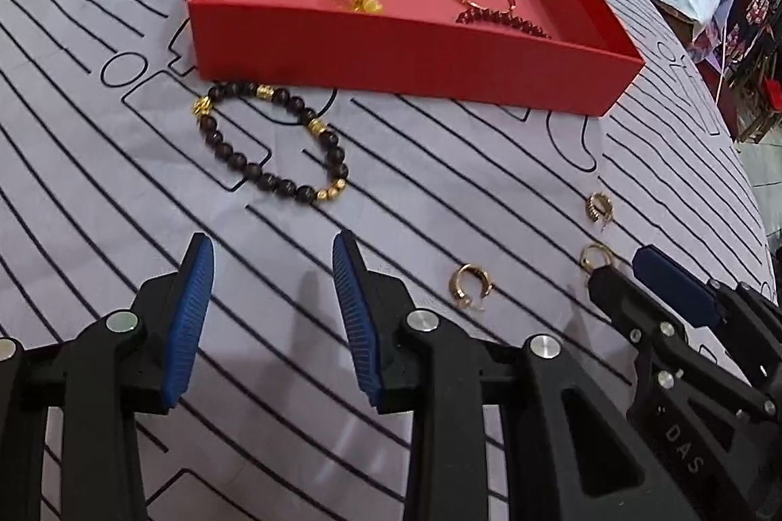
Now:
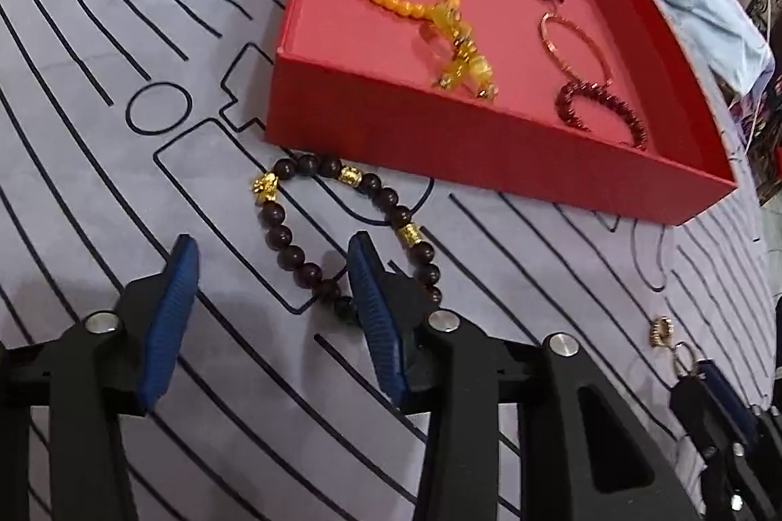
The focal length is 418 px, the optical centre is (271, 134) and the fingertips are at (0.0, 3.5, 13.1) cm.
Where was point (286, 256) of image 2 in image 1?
[219, 150]
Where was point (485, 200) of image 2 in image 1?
[385, 101]
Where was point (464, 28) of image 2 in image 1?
out of view
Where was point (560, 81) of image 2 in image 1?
[458, 11]
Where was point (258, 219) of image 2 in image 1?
[199, 130]
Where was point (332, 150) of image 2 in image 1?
[250, 76]
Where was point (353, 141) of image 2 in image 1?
[267, 68]
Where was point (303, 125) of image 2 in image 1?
[221, 57]
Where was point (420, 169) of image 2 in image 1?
[325, 83]
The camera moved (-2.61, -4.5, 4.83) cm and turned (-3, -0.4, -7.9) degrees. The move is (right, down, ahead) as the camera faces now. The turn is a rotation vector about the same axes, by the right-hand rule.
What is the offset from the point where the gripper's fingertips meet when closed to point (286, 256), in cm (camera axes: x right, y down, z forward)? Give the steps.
In image 1: (219, 150)
Lens distortion: small
Without the rotation = (219, 150) rotated by (3, 0.4, 7.9) degrees = (222, 121)
Disparity in y = 121 − 256 = -135 px
Pixels from centre = 121 − 134 = -13 px
Depth = (focal length × move down − pixels from centre × move ahead) ÷ disparity = (418 × (-4.5) − (-13) × 4.83) ÷ (-135) = (-1881 − (-62.79)) ÷ (-135) = -1818.21 ÷ (-135) = 13.5 cm
Right of the camera ≈ 0.5 cm
Down from the camera ≈ 4.1 cm
Offset = (right, down, depth) − fingertips = (0.5, 4.1, 13.5) − (0.0, 3.5, 13.1) = (0.5, 0.6, 0.4) cm
Is that point where the fingertips would close? yes
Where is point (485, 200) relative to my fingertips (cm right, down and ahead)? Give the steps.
In image 1: (385, 101)
Lens distortion: too large to triangulate
Depth ≈ 15.1 cm
Right of the camera ≈ 8.6 cm
Down from the camera ≈ 2.7 cm
Offset = (right, down, depth) − fingertips = (8.6, 2.7, 15.1) − (0.0, 3.5, 13.1) = (8.6, -0.8, 2.0) cm
Is that point where the fingertips would close? no
